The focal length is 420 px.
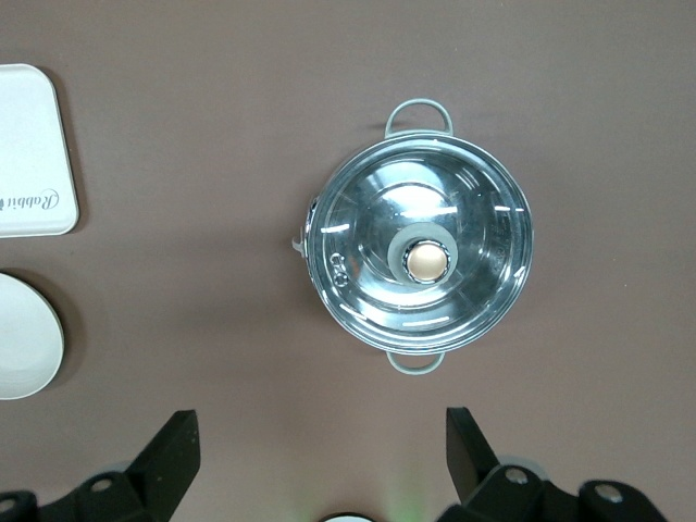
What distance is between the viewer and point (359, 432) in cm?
64.4

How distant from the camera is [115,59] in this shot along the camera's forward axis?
537 millimetres

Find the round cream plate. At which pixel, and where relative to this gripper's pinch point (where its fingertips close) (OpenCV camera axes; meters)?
[24, 336], offset (-0.474, 0.050, 0.455)

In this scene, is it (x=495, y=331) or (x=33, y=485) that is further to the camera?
(x=33, y=485)

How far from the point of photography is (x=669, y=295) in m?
0.58

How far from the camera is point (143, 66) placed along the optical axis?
539 millimetres

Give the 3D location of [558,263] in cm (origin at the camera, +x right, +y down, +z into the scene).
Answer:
(28.7, 0.1, 57.8)

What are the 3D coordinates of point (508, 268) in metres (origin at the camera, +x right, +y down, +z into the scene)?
(0.182, 0.006, 0.486)

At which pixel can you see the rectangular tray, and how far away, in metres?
(33, 141), 0.559 metres

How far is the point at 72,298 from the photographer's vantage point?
610 mm

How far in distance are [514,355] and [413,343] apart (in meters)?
0.20

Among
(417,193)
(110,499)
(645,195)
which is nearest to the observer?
(110,499)

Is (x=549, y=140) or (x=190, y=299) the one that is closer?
(x=549, y=140)

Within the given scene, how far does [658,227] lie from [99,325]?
2.635 feet

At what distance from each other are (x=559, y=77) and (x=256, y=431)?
25.76 inches

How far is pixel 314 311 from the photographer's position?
60.5 centimetres

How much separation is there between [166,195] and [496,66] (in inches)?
18.28

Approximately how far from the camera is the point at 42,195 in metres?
0.57

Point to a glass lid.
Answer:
(423,263)

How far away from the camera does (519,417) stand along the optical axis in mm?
630
